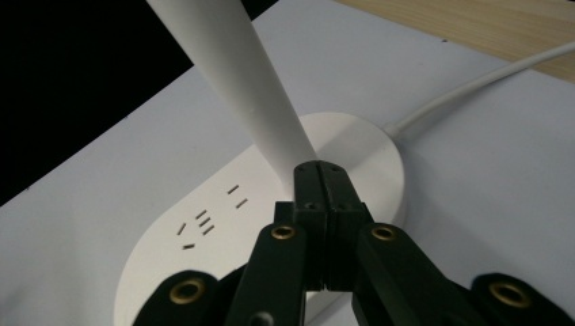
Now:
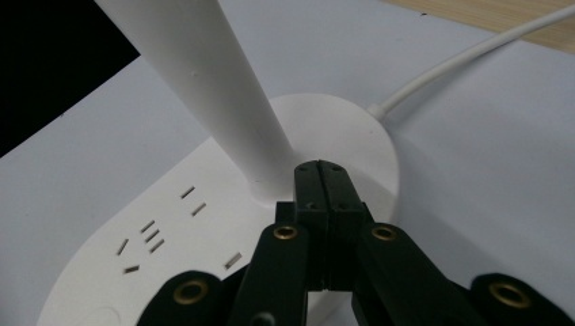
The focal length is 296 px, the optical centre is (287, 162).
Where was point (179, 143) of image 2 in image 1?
[224, 147]
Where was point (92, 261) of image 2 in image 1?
[158, 238]
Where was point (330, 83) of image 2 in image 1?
[355, 101]
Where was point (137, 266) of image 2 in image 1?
[193, 245]
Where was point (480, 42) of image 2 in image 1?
[492, 70]
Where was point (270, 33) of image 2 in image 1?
[305, 52]
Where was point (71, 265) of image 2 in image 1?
[142, 240]
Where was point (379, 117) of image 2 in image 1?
[393, 135]
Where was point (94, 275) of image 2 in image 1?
[160, 249]
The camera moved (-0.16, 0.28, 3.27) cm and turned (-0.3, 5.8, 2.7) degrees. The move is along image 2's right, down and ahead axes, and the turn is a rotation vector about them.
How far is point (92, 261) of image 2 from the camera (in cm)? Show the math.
In image 1: (158, 238)
Lens distortion: small
Without the rotation = (158, 238) rotated by (0.3, -5.8, -2.7) degrees = (125, 247)
Disparity in x = 125 - 92 = 33 px
Pixels from centre = 125 - 287 = -162 px
Depth = (focal length * move right - pixels from centre * move ahead) / disparity = (296 * (-0.16) - (-162) * 3.27) / 33 = (-47.36 - (-529.74)) / 33 = 482.38 / 33 = 14.6 cm
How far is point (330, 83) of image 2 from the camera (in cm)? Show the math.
In image 1: (355, 101)
Lens distortion: small
Without the rotation = (355, 101) rotated by (0.3, -5.8, -2.7) degrees = (321, 98)
Disparity in y = 98 - 83 = 15 px
Pixels from centre = 98 - 162 = -64 px
Depth = (focal length * move down - pixels from centre * move ahead) / disparity = (296 * 0.28 - (-64) * 3.27) / 15 = (82.88 - (-209.28)) / 15 = 292.16 / 15 = 19.5 cm
